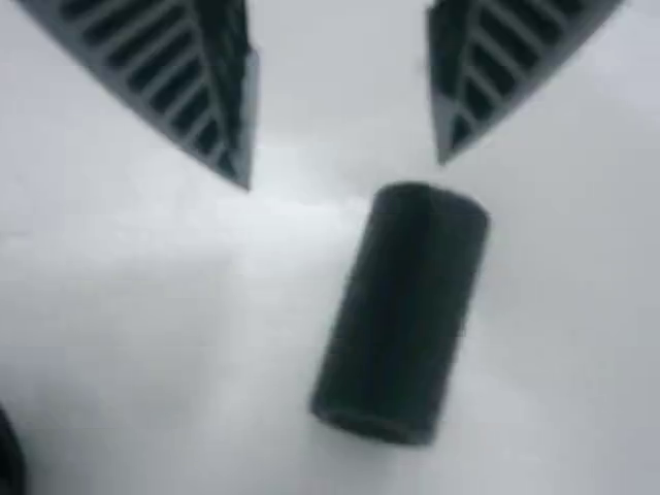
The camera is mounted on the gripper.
1. Determine whether the spot at pixel (134, 80) is positioned farther from the camera than the spot at pixel (437, 111). Reply YES or NO.
NO
2. the camera and the spot at pixel (134, 15) less than 5 centimetres apart? Reply YES or NO.
NO
3. Tell me the distance from the viewpoint to the spot at pixel (497, 52).
9 centimetres
4. what's the real distance the spot at pixel (134, 15) to the spot at pixel (437, 111)
7 centimetres
5. Give me the depth of the spot at pixel (536, 70).
9 centimetres
